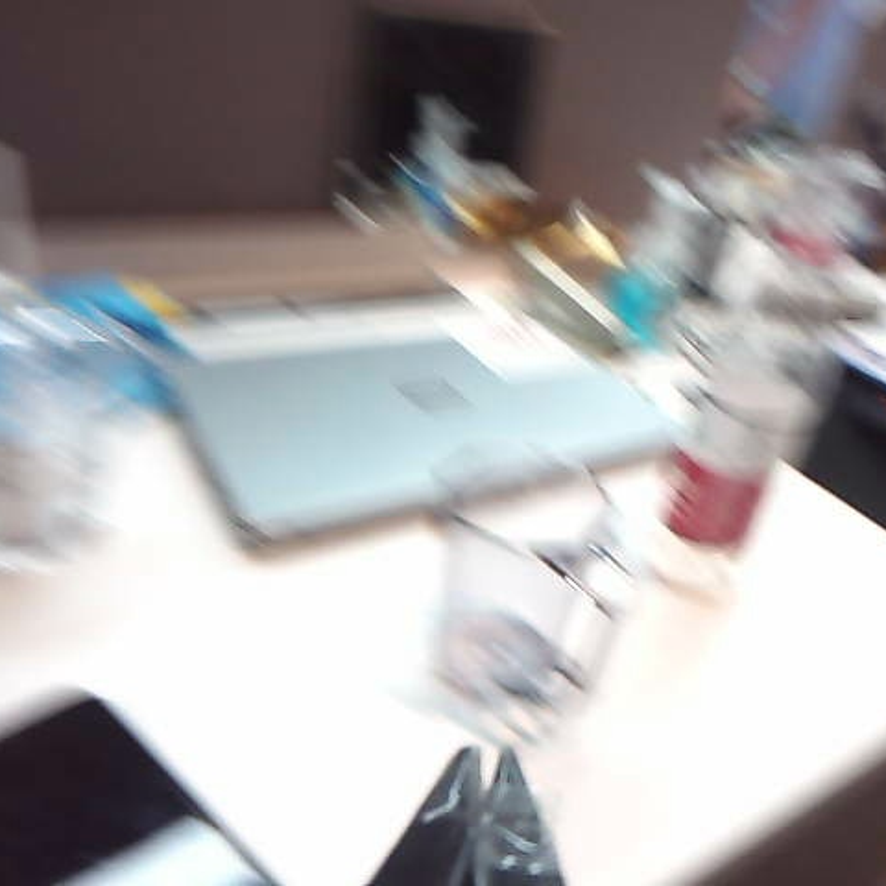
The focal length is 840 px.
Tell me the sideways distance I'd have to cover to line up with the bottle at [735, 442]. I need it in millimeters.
Right 95 mm.
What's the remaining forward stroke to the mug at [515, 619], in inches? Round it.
9 in.
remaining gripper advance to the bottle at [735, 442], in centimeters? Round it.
32 cm.
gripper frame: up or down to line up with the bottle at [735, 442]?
Down.
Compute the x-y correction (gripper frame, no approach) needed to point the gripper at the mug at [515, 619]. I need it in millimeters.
Left 16 mm, then down 165 mm.
